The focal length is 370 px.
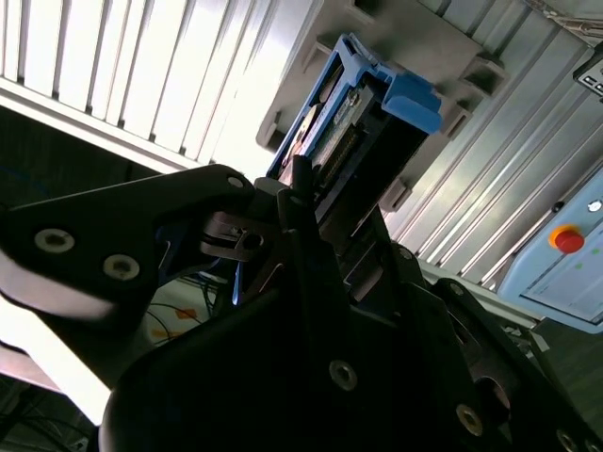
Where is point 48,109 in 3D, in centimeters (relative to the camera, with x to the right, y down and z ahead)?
(-30.8, -13.9, 45.1)

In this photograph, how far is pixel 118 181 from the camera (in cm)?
137.8

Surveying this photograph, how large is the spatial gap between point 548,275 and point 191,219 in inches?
22.09

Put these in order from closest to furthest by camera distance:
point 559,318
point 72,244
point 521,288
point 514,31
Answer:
point 72,244
point 514,31
point 521,288
point 559,318

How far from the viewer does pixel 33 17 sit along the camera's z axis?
1.304ft

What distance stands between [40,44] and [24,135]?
3.707ft

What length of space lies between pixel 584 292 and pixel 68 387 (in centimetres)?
65.9

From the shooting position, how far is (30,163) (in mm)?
1363

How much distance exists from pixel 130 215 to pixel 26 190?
1.69 m

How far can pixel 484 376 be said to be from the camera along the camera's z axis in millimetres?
104

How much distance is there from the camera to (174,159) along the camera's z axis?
0.48 m

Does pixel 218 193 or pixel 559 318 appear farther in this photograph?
pixel 559 318

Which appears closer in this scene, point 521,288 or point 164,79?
point 164,79

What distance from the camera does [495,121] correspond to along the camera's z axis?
1.445 feet

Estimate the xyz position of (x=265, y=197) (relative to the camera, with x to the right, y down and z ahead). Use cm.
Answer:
(-1.1, -0.9, 12.1)

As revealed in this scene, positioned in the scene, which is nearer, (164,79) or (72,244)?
(72,244)

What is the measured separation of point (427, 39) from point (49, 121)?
1.488 ft

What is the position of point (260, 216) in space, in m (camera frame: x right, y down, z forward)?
(-0.012, -0.002, 0.116)

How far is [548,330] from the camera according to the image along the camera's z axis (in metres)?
1.77

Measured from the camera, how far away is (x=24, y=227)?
0.226 ft

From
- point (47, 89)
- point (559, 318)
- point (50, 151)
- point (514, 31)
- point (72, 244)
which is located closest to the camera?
point (72, 244)

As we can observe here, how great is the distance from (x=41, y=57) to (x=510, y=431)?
534 millimetres

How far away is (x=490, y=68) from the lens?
37.9cm
